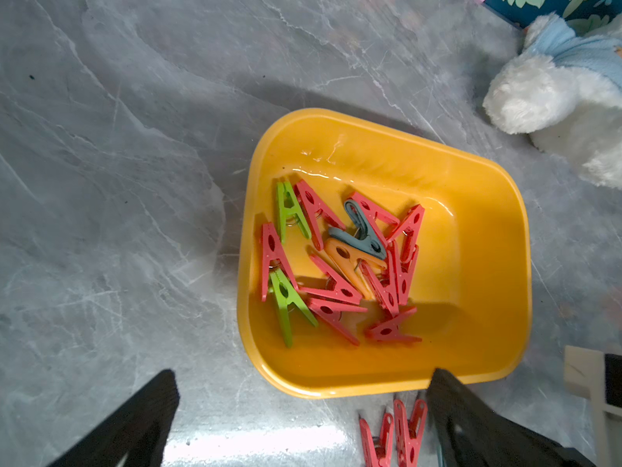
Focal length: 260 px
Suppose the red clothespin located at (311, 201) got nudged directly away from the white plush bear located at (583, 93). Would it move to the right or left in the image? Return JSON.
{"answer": "left"}
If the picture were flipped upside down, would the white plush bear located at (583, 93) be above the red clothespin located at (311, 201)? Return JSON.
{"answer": "no"}
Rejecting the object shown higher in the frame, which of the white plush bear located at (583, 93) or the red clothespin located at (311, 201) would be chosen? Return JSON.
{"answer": "the red clothespin"}
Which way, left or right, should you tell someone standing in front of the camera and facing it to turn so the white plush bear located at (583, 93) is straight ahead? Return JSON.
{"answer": "left"}
